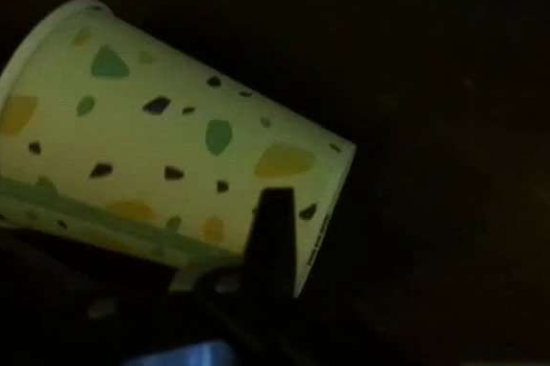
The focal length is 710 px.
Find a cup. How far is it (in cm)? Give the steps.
Pixel: (136, 147)
Opposite edges: (124, 252), (196, 61)
Apparent size = √((196 - 124)² + (252 - 61)²) = 204 px
Actual size ≈ 6.8 cm
Depth = focal length · actual size / apparent size = 710 · 6.8 / 204 = 23.7 cm
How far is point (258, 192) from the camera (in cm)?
21.9
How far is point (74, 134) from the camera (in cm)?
22.0
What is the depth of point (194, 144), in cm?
22.1
